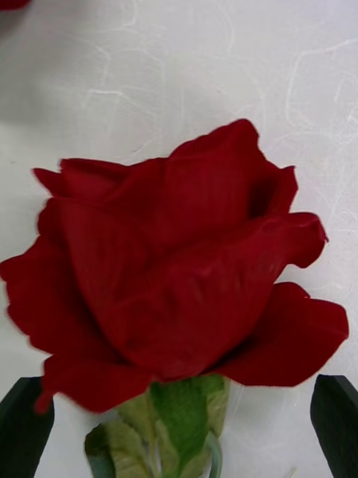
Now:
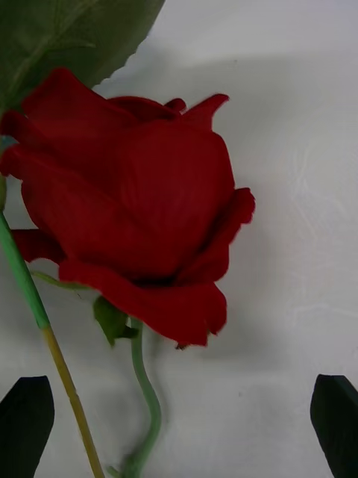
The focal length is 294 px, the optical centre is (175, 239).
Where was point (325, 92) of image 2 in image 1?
out of view
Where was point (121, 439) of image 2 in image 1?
out of view
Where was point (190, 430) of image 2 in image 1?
out of view
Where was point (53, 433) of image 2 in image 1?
out of view
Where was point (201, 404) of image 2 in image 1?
out of view
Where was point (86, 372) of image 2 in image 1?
out of view
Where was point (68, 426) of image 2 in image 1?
out of view
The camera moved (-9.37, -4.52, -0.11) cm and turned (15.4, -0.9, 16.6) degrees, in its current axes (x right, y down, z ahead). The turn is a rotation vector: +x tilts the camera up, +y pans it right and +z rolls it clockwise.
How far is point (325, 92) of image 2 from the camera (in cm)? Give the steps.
In image 1: out of view, so can't triangulate
Depth by eye ≈ 13.7 cm
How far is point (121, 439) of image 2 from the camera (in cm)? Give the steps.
In image 1: out of view, so can't triangulate
Depth by eye ≈ 12.5 cm
